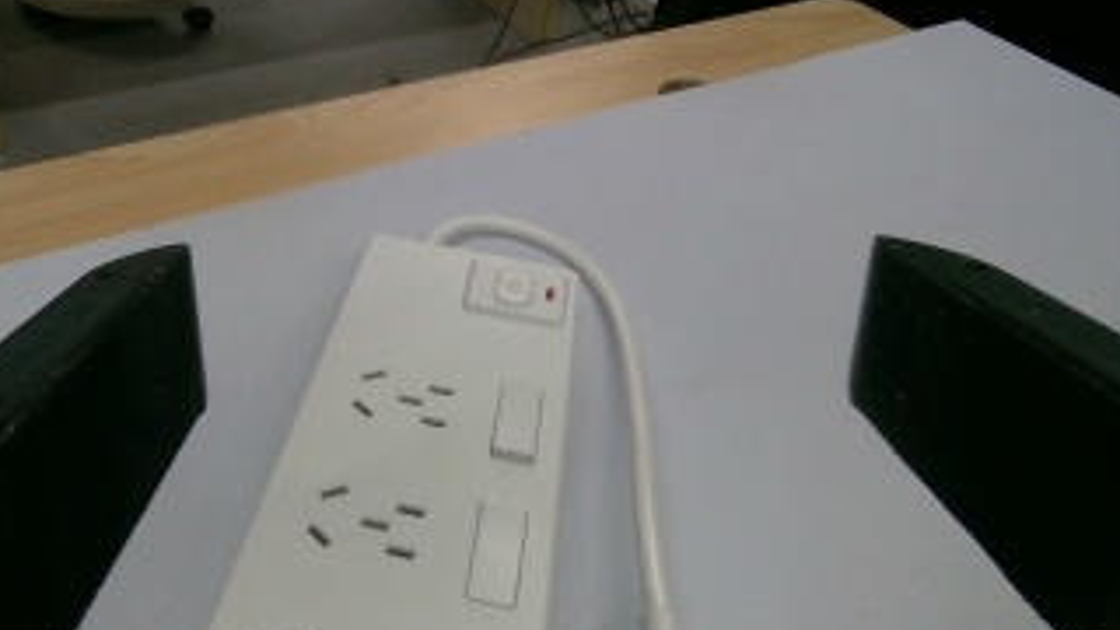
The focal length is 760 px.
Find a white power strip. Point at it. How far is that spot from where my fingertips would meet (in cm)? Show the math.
Where the fingertips would meet: at (513, 281), depth ≈ 11.4 cm
White power strip: at (400, 547), depth ≈ 21.1 cm
Forward = object depth − fingertip depth = 21.1 − 11.4 = 9.7 cm
Right of the fingertips ≈ -2.3 cm
Down from the fingertips ≈ 8.1 cm
Total distance = √(forward² + right² + down²) = √(9.7² + (-2.3)² + 8.1²) = 12.8 cm
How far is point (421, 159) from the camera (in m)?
0.390
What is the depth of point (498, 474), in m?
0.231
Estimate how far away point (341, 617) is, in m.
0.196
